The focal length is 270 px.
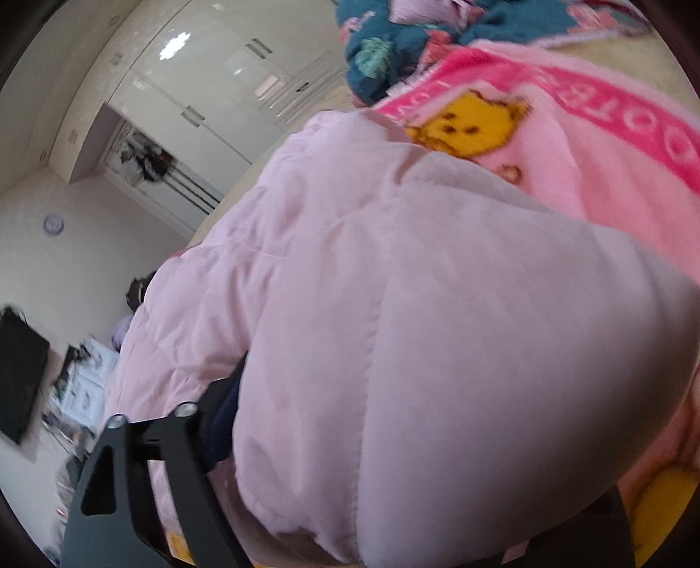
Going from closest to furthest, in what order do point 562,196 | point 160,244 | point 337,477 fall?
point 337,477
point 562,196
point 160,244

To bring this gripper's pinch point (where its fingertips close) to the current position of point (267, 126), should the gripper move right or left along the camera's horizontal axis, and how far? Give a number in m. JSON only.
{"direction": "left", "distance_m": 0.693}

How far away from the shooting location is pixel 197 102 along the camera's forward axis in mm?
1606

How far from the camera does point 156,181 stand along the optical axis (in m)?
2.374

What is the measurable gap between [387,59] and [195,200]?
3083 mm

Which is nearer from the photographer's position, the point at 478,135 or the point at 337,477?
the point at 337,477

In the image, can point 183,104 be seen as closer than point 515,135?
No

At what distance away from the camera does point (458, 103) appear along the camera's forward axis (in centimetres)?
22.4

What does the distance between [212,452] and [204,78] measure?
2568mm

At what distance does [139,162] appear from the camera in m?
2.125

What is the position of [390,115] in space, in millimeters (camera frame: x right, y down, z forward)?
(64, -261, 344)

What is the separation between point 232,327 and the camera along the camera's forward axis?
0.380ft

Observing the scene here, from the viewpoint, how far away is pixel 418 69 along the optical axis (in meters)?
0.381

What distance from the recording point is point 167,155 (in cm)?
222.0

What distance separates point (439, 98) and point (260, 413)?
0.387 metres

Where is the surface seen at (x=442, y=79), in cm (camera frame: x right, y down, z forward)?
(15.0, -33.2, 31.2)

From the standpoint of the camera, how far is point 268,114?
1873mm

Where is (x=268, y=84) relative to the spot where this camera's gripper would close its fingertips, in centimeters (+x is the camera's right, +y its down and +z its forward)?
(-66.6, -173.3, 156.0)

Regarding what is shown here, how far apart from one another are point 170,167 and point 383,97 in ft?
9.874

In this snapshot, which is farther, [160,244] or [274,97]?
[160,244]

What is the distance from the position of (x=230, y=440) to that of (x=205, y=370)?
5.9 centimetres

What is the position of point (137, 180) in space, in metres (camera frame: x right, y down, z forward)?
(-2.507, -1.271, 2.262)

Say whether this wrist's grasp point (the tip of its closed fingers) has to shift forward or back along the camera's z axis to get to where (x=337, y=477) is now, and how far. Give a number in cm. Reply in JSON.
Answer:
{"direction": "back", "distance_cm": 8.2}

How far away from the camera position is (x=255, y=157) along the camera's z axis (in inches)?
82.80

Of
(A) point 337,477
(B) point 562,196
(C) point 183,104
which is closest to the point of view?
(A) point 337,477

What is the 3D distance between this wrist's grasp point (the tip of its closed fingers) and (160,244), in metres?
3.261

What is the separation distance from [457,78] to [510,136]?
234 mm
